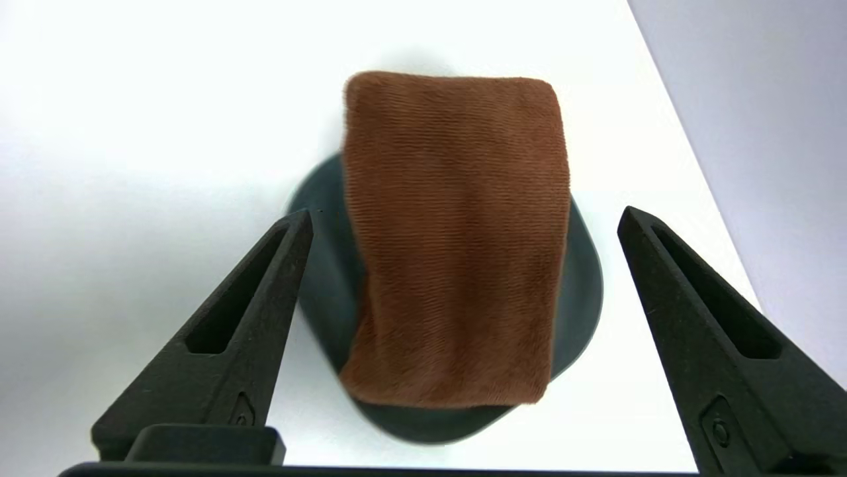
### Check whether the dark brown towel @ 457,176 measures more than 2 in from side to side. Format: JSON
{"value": true}

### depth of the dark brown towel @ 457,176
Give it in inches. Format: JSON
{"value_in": 6.0}

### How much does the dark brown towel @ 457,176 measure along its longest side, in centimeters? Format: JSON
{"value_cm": 12.6}

